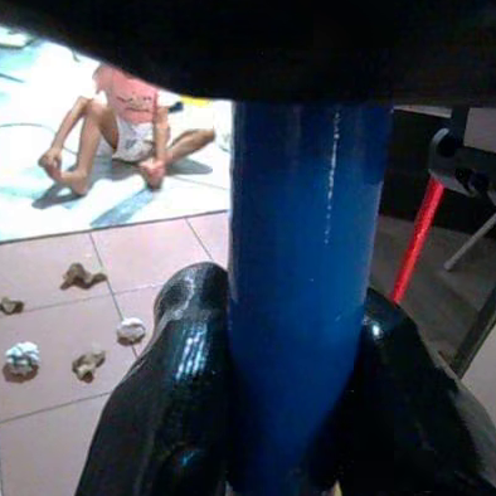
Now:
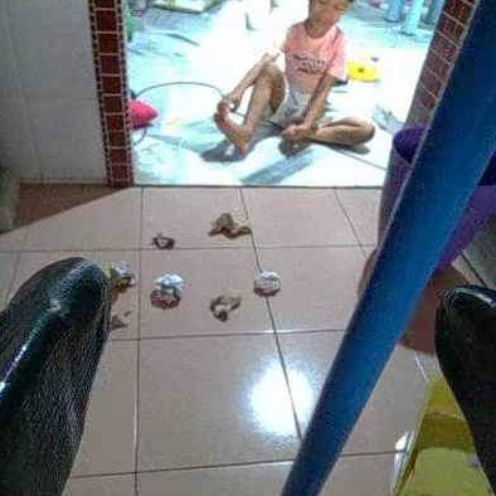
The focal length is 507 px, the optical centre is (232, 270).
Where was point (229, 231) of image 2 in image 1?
[83, 281]
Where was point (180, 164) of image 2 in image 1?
[19, 215]
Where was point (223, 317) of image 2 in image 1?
[88, 378]
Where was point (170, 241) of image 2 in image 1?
[18, 304]
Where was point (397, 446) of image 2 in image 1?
hidden
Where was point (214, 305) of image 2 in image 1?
[77, 366]
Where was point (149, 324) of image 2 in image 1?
[5, 404]
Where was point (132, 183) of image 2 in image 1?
out of view
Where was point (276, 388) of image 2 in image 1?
hidden
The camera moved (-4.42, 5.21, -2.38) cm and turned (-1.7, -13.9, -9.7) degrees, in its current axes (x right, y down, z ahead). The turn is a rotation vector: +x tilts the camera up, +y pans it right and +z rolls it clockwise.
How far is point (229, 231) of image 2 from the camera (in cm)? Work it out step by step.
Match in image 1: (83, 281)
Lens distortion: small
With the camera's turn undone = (83, 281) rotated by (1.7, 13.9, 9.7) degrees = (211, 252)
Parallax in y = 252 − 231 = 21 px
Pixels from centre = 252 − 270 = -18 px
Depth = (focal length × move down − pixels from centre × move ahead) / parallax = (507 × 5.21 − (-18) × (-2.38)) / 21 = (2641.47 − 42.84) / 21 = 2598.63 / 21 = 123.7 cm
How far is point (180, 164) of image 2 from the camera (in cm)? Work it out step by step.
Match in image 1: (19, 215)
Lens distortion: small
With the camera's turn undone = (19, 215) rotated by (1.7, 13.9, 9.7) degrees = (164, 181)
Parallax in y = 181 − 164 = 17 px
Pixels from centre = 181 − 270 = -89 px
Depth = (focal length × move down − pixels from centre × move ahead) / parallax = (507 × 5.21 − (-89) × (-2.38)) / 17 = (2641.47 − 211.82) / 17 = 2429.65 / 17 = 142.9 cm
